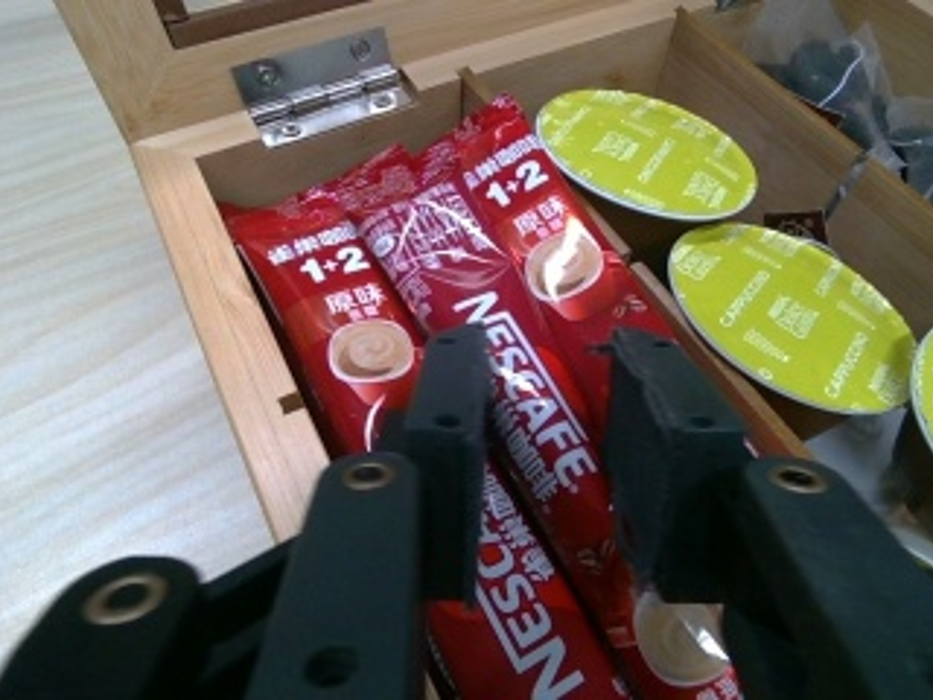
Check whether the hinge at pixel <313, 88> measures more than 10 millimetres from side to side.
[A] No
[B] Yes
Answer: B
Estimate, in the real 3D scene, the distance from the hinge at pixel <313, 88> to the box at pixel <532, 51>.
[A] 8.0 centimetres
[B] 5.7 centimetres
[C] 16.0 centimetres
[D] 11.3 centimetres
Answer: B
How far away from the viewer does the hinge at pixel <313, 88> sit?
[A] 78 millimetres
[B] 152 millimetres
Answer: B
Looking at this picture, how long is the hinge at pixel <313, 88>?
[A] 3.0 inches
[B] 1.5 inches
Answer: B
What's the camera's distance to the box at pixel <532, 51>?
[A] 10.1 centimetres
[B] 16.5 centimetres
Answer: B
